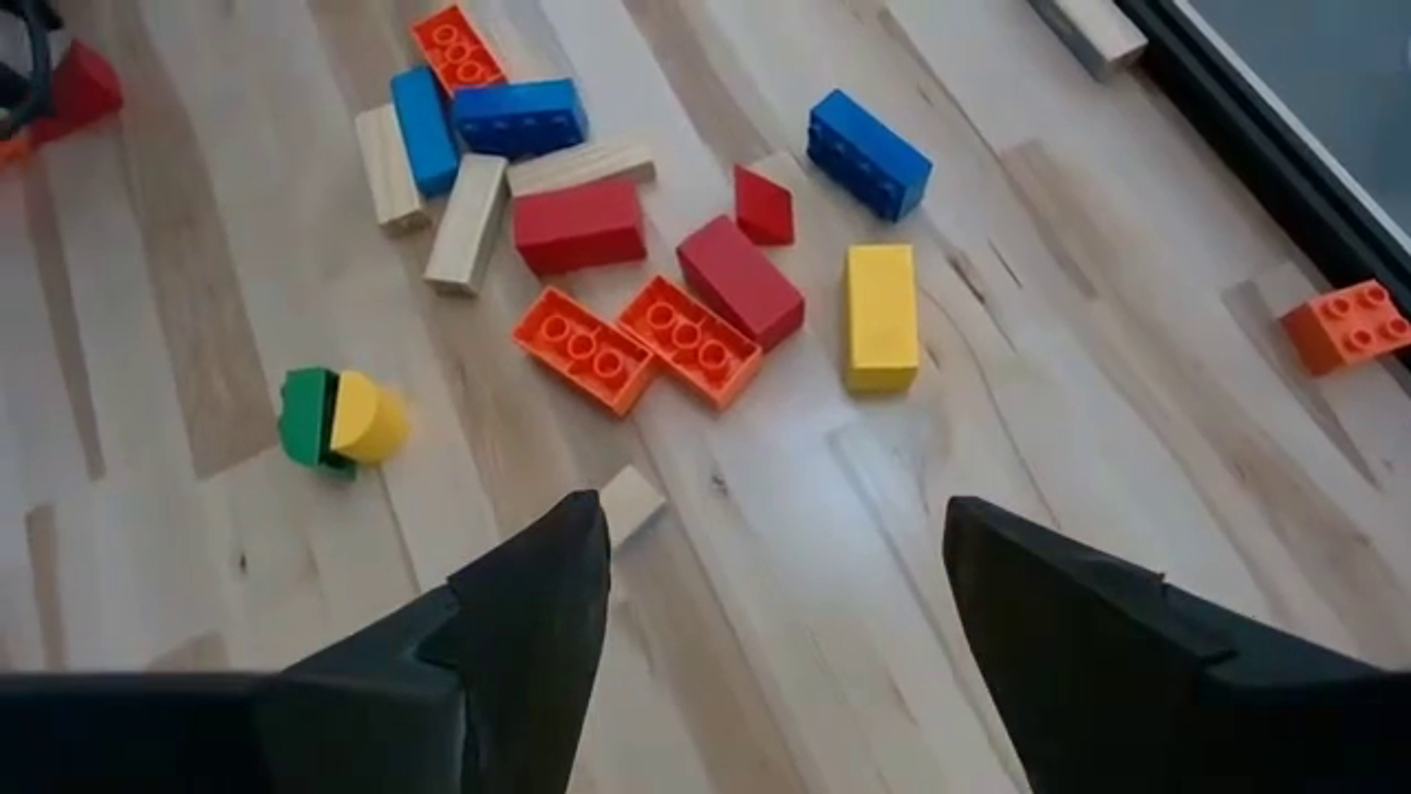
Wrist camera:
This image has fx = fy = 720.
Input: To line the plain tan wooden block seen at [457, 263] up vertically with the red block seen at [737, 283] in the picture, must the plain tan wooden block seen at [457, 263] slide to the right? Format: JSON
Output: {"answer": "yes"}
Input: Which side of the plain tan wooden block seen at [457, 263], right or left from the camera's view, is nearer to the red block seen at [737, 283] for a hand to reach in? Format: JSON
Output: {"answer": "right"}
